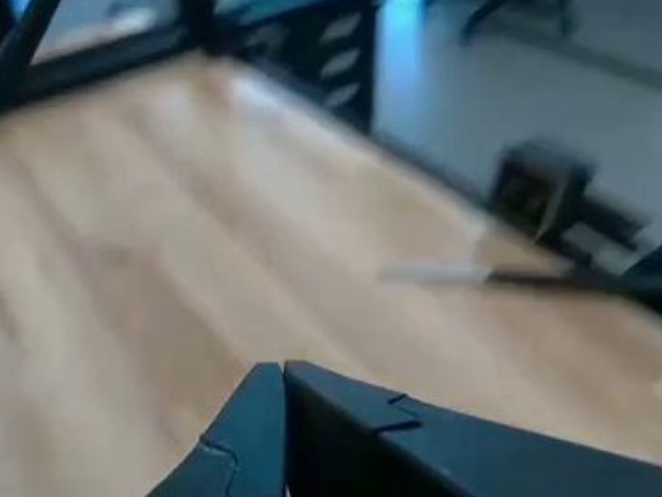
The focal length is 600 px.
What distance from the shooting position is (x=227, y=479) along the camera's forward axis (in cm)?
6.1

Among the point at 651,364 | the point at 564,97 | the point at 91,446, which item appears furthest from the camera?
the point at 564,97

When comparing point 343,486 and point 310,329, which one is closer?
point 343,486

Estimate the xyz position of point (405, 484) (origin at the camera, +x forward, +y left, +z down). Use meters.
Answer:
(0.061, -0.007, 0.024)

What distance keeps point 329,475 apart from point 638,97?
7.788ft

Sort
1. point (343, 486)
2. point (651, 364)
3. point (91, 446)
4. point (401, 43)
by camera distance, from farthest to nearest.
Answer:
1. point (401, 43)
2. point (651, 364)
3. point (91, 446)
4. point (343, 486)

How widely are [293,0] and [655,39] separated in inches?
89.13

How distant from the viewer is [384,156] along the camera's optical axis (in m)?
0.474

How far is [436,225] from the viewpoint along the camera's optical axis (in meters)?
0.407

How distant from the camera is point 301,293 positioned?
1.174ft

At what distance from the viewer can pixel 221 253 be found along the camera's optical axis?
1.275 ft

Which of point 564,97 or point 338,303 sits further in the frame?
point 564,97

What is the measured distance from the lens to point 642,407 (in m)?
0.297

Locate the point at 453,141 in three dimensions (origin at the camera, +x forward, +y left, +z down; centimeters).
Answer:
(197.7, -37.1, -32.9)

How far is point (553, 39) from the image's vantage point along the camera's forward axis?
8.420 feet

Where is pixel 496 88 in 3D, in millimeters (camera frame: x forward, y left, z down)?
(2267, -568, -562)

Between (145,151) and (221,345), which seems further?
(145,151)

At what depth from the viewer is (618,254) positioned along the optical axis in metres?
0.361

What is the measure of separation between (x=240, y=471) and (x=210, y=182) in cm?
40.6

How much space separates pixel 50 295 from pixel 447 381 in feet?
0.792

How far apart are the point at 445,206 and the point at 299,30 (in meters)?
0.388

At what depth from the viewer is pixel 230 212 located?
422 mm

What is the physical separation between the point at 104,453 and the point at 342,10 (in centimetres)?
61.2
